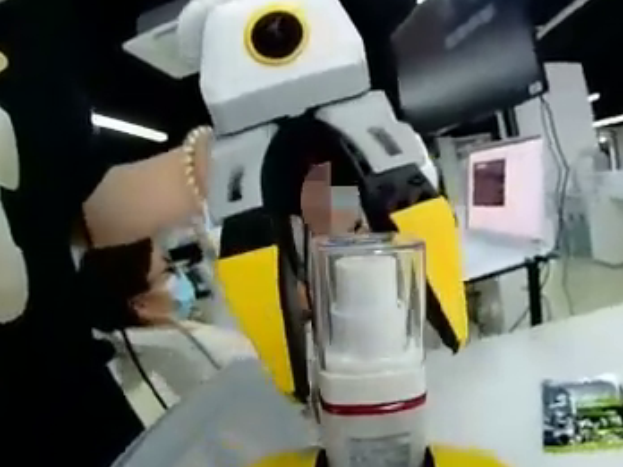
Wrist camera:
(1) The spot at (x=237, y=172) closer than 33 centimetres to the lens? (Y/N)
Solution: Y
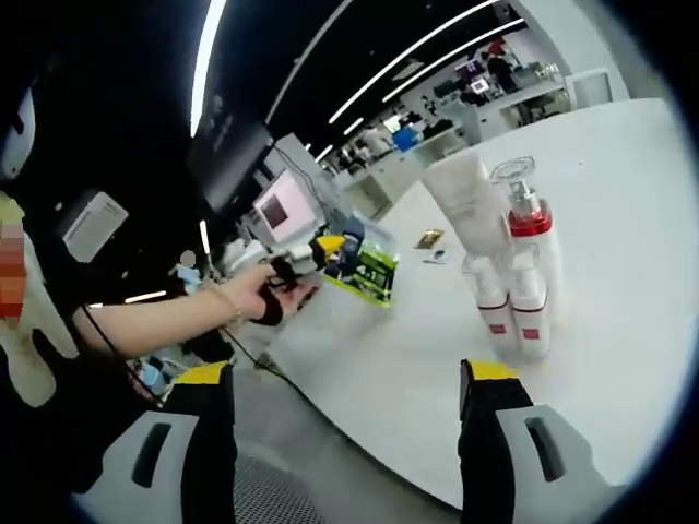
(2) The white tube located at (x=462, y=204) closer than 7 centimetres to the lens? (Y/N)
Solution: N
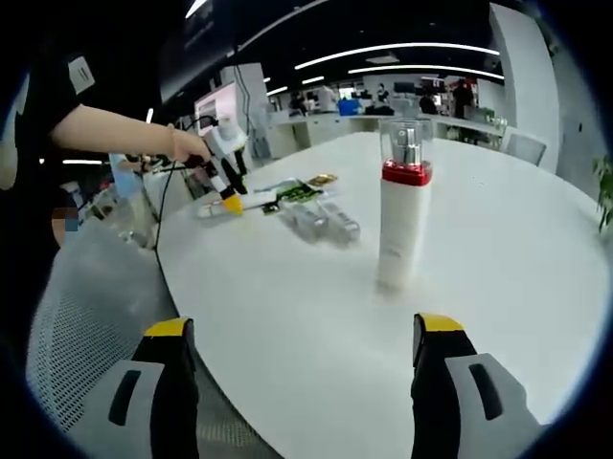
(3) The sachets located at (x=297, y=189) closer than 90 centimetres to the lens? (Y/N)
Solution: Y
